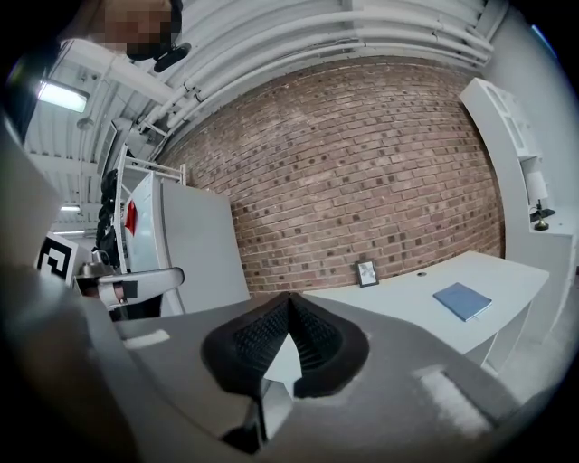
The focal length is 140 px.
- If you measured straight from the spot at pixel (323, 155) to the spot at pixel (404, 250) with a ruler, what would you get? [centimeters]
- 76.3 centimetres
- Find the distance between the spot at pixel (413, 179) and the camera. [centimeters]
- 62.7 centimetres
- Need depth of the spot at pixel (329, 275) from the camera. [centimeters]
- 78.8 centimetres
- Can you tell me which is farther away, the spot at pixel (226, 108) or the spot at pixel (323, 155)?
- the spot at pixel (226, 108)
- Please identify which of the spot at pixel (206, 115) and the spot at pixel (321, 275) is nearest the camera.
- the spot at pixel (321, 275)
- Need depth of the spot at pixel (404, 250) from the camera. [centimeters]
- 65.8 centimetres
